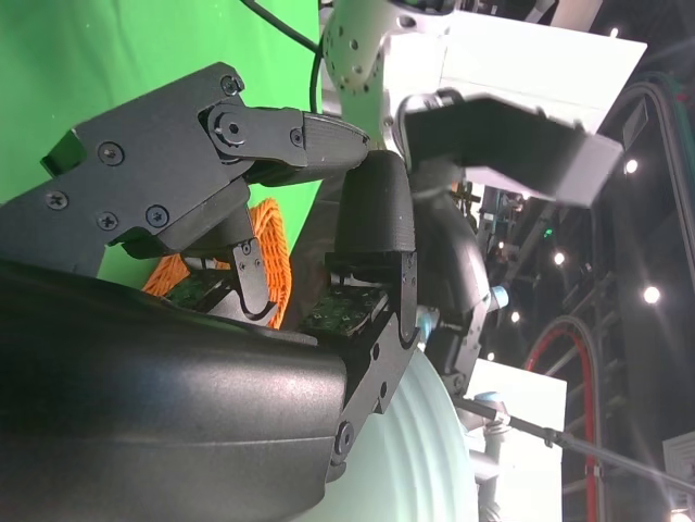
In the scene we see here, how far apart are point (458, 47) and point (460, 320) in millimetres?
2396

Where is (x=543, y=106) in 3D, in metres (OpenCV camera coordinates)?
(1.099, -0.887, 2.414)

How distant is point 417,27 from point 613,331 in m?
4.66

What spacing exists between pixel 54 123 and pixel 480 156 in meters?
0.25

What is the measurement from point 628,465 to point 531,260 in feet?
17.28

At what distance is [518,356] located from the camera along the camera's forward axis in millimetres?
5642

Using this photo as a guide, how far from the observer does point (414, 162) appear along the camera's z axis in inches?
9.15

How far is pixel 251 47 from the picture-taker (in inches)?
18.32

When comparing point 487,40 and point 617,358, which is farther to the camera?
point 617,358

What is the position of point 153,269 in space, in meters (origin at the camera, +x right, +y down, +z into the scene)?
(-0.177, 0.008, 0.372)

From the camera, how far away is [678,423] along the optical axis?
291.4 centimetres

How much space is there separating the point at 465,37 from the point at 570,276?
404.2 cm

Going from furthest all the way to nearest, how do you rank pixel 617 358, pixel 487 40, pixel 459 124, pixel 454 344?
1. pixel 617 358
2. pixel 487 40
3. pixel 454 344
4. pixel 459 124

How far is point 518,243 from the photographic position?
5.78 meters

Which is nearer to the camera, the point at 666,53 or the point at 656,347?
the point at 656,347

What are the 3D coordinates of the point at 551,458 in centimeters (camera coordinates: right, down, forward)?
(86.0, 86.2, 181.1)

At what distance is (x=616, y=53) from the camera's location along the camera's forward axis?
2.10m

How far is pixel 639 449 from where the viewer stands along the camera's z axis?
3284mm

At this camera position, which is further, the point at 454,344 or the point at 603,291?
the point at 603,291

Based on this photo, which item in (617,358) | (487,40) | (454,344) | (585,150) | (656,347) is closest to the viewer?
(585,150)

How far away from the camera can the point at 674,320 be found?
315.8cm

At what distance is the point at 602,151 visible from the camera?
0.551 feet

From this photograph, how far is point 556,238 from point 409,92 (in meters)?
6.15
